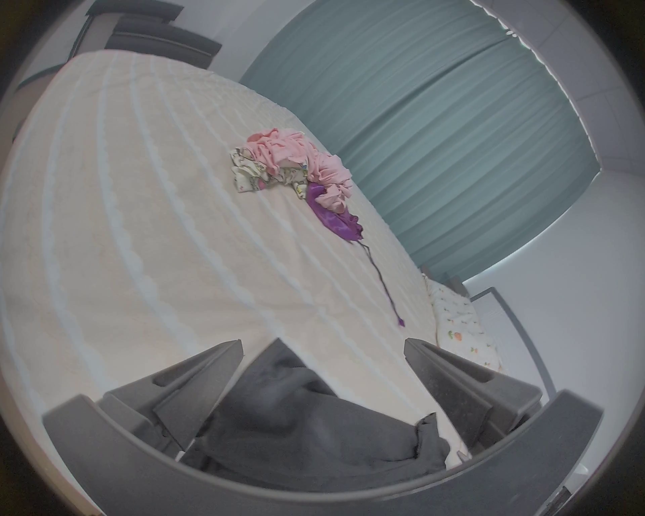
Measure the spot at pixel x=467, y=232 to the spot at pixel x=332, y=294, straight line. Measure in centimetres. 159.5
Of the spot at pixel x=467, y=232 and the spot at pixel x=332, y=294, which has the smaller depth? spot at pixel x=332, y=294
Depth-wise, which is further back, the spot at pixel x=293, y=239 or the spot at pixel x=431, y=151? spot at pixel x=431, y=151
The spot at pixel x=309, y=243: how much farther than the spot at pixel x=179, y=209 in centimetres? 16.3
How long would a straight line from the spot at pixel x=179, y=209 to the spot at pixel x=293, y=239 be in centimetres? 18.4
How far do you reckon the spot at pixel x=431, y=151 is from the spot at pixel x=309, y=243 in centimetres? 146.6
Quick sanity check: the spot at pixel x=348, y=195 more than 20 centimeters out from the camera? Yes.
